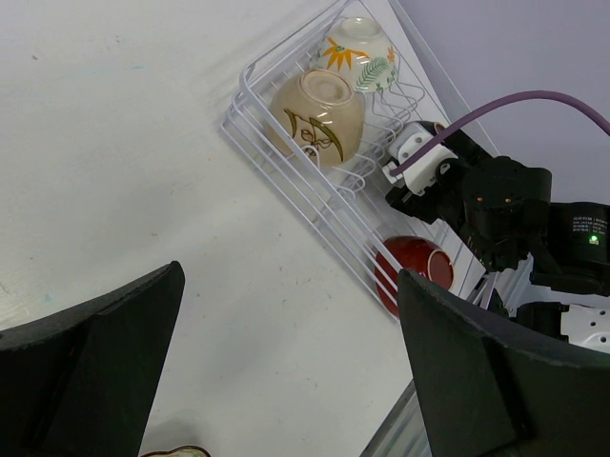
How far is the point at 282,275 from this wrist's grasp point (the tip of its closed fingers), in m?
0.299

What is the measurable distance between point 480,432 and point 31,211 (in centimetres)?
36.6

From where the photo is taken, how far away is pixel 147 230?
369 mm

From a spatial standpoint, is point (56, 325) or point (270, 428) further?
point (270, 428)

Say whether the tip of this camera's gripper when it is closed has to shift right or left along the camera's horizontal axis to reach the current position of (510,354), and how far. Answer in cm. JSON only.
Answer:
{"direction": "right", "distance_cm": 4.4}

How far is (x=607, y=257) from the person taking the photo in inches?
12.64

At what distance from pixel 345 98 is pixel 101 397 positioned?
0.369 m

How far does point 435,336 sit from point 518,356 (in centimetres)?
4.1

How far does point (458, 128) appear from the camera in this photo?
0.410m

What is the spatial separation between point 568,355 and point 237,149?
1.366 feet

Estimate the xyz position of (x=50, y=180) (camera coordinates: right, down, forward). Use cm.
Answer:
(-22.6, -4.5, 33.0)

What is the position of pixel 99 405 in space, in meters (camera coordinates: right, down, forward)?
(-0.050, 0.043, 0.091)

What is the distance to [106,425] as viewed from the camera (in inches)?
3.70

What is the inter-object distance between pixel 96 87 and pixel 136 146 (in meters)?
0.068

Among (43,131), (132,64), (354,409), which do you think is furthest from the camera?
(354,409)

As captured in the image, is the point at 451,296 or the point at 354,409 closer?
the point at 451,296

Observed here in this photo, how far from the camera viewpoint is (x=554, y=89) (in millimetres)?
628

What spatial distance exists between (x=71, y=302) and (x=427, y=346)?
31.8cm

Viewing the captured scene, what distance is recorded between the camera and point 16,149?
320mm

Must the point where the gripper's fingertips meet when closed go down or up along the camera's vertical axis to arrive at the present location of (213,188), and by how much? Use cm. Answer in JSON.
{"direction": "up", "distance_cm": 6.5}

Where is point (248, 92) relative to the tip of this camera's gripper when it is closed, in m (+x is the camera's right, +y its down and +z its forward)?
(-0.044, -0.142, 0.185)

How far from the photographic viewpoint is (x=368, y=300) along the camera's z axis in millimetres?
514

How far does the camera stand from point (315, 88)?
15.49 inches

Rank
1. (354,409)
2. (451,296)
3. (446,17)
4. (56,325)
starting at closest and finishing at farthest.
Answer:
(56,325), (451,296), (354,409), (446,17)

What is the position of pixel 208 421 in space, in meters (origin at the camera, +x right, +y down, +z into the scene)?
(-0.094, 0.188, 0.366)

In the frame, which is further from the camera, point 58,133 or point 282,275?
point 282,275

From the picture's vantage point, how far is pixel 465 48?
68.3 centimetres
